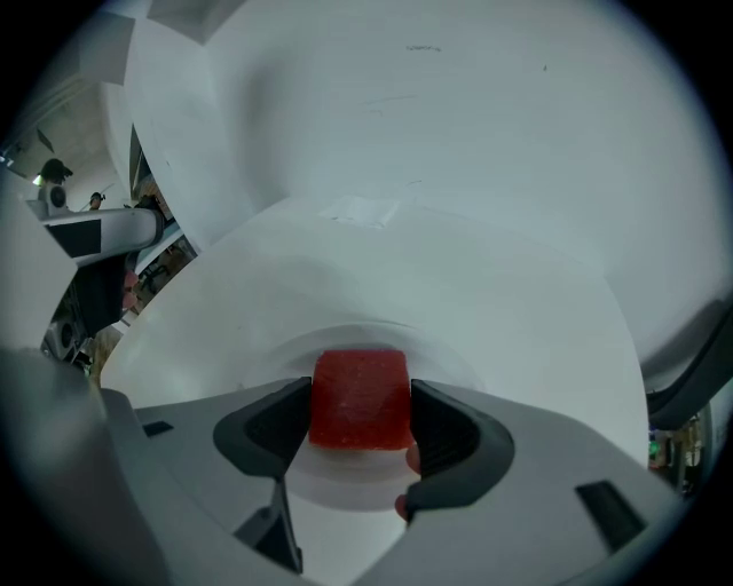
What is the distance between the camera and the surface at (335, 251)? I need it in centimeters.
24.3
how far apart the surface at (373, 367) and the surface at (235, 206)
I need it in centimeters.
69.3
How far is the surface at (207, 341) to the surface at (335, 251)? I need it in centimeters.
20.3
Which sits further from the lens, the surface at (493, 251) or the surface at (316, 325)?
surface at (493, 251)
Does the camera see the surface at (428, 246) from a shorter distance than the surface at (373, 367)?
no
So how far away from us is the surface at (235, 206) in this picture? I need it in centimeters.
48.2
